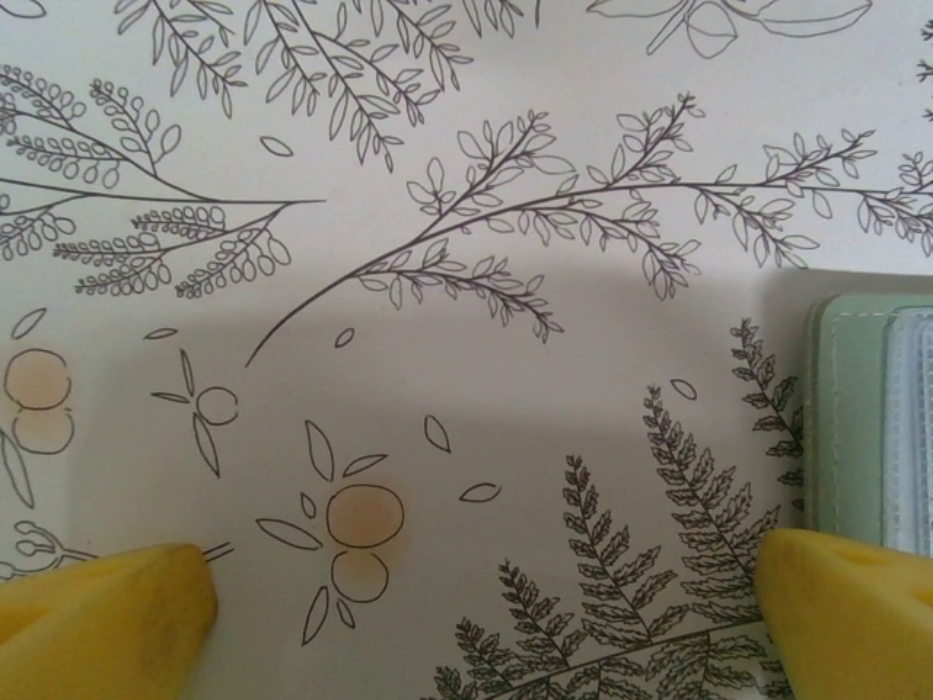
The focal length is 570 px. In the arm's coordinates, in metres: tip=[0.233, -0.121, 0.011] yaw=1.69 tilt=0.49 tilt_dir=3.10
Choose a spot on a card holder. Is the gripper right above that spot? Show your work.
Card holder: pixel (869, 341)
Spot straight below the gripper: (481, 555)
Gap right in the image: about 0.066 m
Gap up in the image: about 0.035 m
Image right, in the arm's axes = (cos(yaw), sin(yaw)) = (cos(1.69), sin(1.69)) = (-0.119, 0.993)
Image up, in the arm's axes = (-sin(yaw), cos(yaw)) = (-0.993, -0.119)
Move = gap right * image right + gap up * image up = 0.066 * (-0.119, 0.993) + 0.035 * (-0.993, -0.119) = (-0.043, 0.061) m
Goal = tip + move = (0.233, -0.121) + (-0.043, 0.061) = (0.190, -0.060) m
Length of the move = sqrt((-0.043)^2 + 0.061^2) = 0.075 m
Lined up (within 0.02 m)? 0.075 >= 0.02, so no
